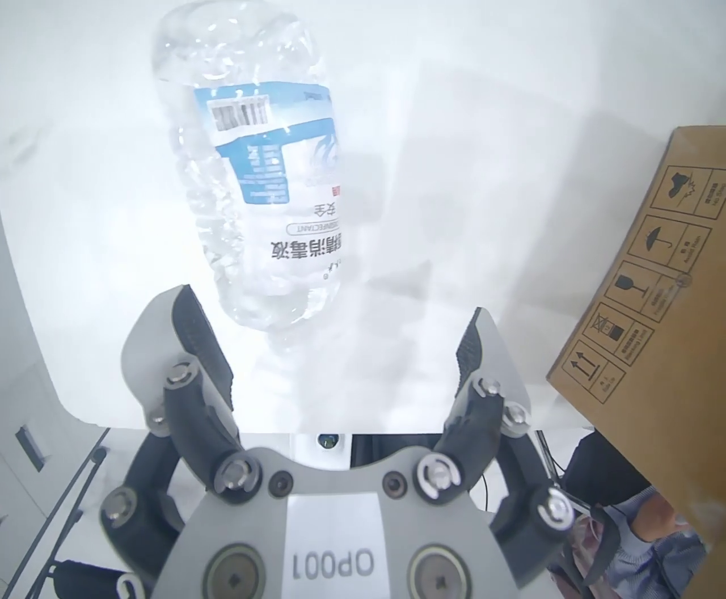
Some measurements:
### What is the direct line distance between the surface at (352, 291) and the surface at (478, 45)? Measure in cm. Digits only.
17

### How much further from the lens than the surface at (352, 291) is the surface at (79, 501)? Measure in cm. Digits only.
87

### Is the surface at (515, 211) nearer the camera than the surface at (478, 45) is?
nope

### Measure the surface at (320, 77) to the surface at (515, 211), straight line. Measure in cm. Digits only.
16

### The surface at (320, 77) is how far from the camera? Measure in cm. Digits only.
11

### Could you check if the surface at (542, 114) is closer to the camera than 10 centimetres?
nope

